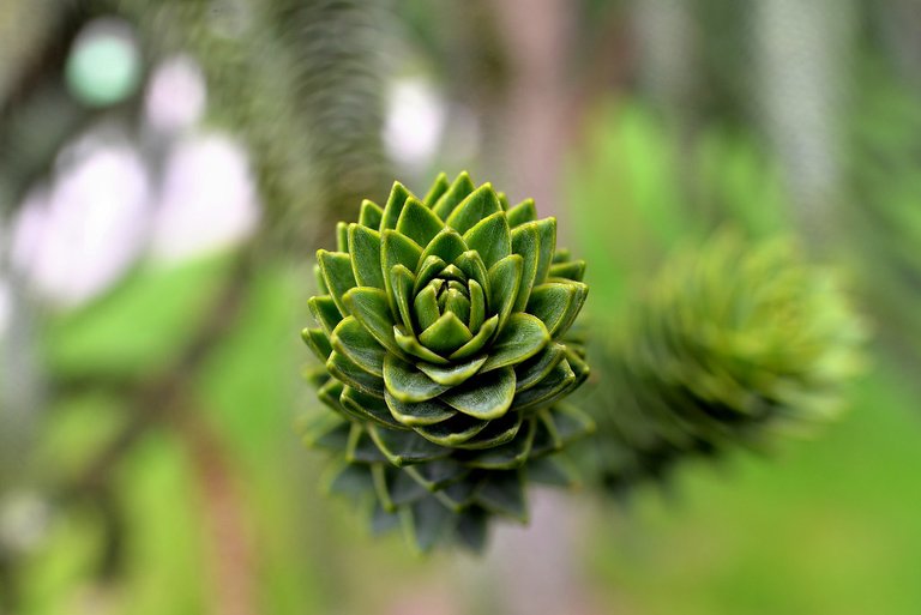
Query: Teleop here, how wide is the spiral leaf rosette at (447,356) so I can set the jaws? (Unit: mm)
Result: 70 mm
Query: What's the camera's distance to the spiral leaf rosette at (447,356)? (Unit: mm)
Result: About 284 mm.
